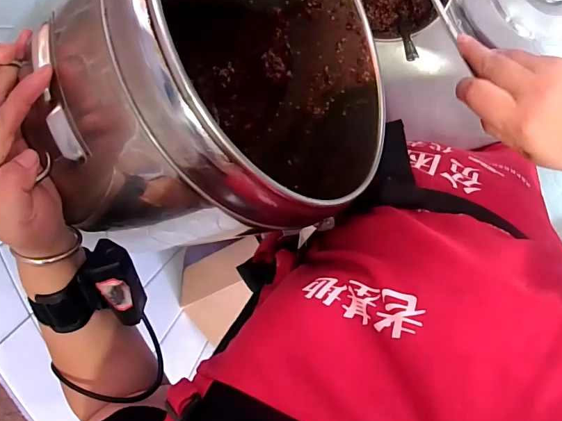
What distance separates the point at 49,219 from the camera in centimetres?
26.9

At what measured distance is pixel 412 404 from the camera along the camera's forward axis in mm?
172

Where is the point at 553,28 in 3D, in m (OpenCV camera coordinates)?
(0.373, -0.255, 0.469)

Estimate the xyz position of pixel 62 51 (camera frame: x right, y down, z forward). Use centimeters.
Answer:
(-15.6, -9.8, 25.1)

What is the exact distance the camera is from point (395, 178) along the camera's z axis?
362 millimetres

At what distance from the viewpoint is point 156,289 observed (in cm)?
81.0

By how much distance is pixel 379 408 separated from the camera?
17.8 cm

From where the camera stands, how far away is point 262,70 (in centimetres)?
45.9

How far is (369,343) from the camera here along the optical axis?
0.661ft

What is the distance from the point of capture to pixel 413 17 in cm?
45.1

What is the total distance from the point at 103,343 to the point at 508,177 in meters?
0.40

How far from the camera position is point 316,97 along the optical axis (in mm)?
435

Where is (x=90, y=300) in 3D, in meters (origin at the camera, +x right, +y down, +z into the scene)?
(-0.151, 0.072, 0.307)
